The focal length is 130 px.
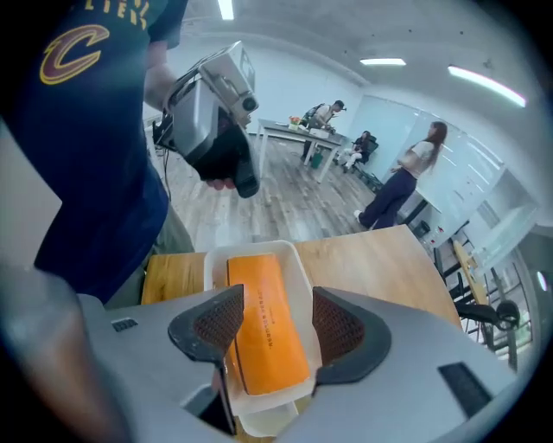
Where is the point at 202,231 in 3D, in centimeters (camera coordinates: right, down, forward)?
(-70.3, 8.8, 113.6)

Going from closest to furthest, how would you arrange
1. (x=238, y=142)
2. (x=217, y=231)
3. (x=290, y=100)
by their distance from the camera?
(x=238, y=142)
(x=217, y=231)
(x=290, y=100)

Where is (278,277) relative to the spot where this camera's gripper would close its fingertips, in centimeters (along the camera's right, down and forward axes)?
(0.9, 1.4, 4.5)

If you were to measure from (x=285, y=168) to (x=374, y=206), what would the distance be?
1608 mm

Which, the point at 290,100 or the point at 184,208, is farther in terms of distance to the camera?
the point at 290,100

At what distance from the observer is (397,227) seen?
477 millimetres

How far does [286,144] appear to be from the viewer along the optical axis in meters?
3.402

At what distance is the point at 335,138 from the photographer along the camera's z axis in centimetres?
376.0

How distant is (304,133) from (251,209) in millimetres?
1267

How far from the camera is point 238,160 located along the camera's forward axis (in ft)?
0.473

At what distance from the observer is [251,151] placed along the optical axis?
0.472 ft

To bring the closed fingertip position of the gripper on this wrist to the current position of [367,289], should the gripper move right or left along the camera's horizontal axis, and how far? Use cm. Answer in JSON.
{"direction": "right", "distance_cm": 22.7}

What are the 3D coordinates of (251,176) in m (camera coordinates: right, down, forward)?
(-0.027, -0.048, 0.130)

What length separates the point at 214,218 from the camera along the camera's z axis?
49.74 inches

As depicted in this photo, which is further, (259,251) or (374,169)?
(374,169)

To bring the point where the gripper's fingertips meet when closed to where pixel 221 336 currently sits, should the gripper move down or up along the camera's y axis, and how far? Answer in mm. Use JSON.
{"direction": "down", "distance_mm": 24}

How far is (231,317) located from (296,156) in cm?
330.1

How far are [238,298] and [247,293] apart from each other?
39 mm

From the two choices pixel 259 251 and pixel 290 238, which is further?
pixel 290 238

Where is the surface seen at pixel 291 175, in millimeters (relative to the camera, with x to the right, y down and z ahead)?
(254, -810, 2169)

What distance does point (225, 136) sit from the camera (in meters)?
0.128

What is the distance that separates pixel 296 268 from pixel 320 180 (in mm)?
2280

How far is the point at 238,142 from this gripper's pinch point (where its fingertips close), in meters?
0.154

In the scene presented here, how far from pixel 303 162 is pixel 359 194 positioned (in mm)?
1383

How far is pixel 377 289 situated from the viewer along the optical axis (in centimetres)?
26.1

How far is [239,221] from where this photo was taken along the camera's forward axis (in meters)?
1.305

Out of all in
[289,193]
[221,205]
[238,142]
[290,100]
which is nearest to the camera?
[238,142]
